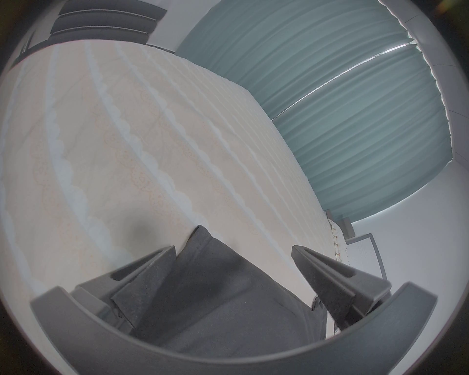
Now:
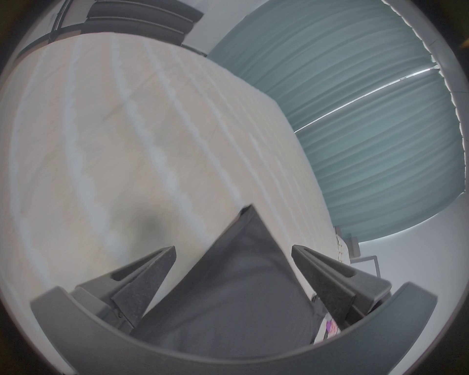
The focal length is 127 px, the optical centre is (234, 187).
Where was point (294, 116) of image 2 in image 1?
[270, 102]
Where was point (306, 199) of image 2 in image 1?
[291, 189]
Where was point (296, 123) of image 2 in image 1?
[273, 110]
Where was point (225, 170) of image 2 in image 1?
[165, 173]
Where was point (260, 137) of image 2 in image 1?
[226, 125]
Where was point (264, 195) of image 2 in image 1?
[233, 197]
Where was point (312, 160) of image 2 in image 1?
[294, 146]
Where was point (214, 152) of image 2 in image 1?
[149, 151]
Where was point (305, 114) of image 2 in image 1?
[281, 100]
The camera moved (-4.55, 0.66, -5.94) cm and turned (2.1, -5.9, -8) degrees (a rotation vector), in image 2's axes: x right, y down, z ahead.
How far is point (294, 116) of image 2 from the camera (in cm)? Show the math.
Same point in image 1: (270, 102)
Lens distortion: too large to triangulate
Estimated depth ≈ 115.6 cm
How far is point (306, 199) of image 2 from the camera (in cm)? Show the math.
Same point in image 1: (291, 189)
Lens distortion: too large to triangulate
Estimated depth ≈ 49.8 cm
